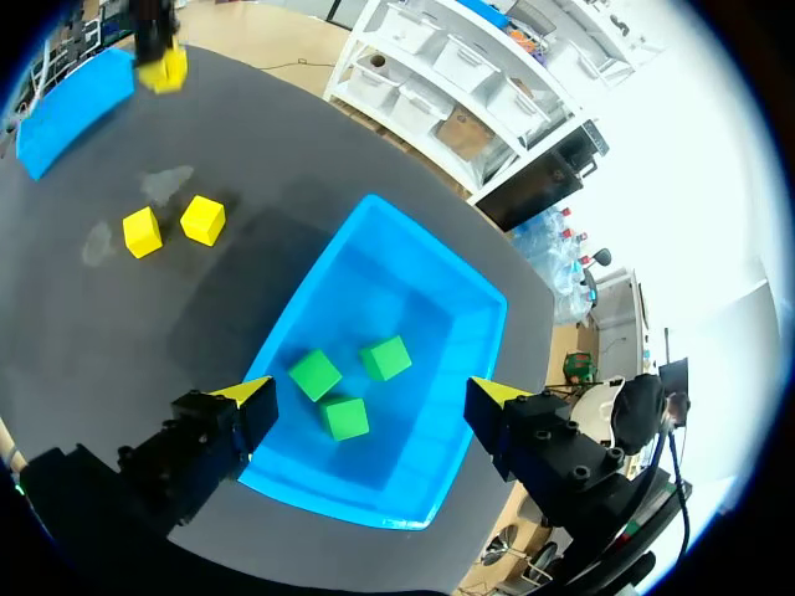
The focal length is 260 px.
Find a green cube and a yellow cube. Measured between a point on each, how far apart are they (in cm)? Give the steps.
Green cube: pixel (316, 375), depth ≈ 18.4 cm
Yellow cube: pixel (203, 220), depth ≈ 17.6 cm
Difference across the image ≈ 15.7 cm
Depth difference = 18.4 − 17.6 = 0.8 cm
Straight-line distance = √(difference across the image² + depth difference²) = √(15.7² + 0.8²) = 15.7 cm
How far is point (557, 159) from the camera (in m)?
1.012
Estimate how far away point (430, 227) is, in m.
0.322
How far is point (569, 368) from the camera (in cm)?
138.9
